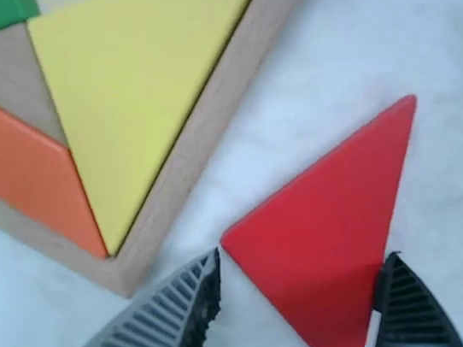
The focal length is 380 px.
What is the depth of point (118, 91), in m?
0.113
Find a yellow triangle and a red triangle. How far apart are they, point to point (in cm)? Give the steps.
Yellow triangle: pixel (128, 57), depth ≈ 11.1 cm
Red triangle: pixel (311, 245), depth ≈ 11.9 cm
Difference in the image plane ≈ 7.7 cm
Depth difference = 11.9 − 11.1 = 0.8 cm
Total distance = √(difference in the image plane² + depth difference²) = √(7.7² + 0.8²) = 7.7 cm
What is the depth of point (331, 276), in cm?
12.1
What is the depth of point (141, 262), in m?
0.129
